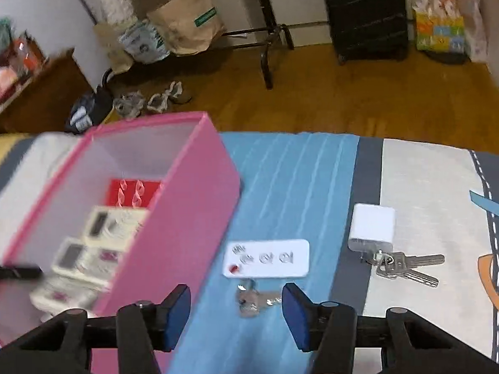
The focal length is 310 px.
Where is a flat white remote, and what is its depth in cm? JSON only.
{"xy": [266, 258], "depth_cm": 29.1}
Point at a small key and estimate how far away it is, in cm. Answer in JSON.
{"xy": [254, 302], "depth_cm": 26.9}
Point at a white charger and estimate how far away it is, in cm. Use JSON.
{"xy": [371, 229], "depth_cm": 25.5}
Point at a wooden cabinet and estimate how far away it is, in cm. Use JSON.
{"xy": [28, 97], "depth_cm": 88.1}
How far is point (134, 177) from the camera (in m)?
0.42
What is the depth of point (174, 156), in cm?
36.3
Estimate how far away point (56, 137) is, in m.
0.67
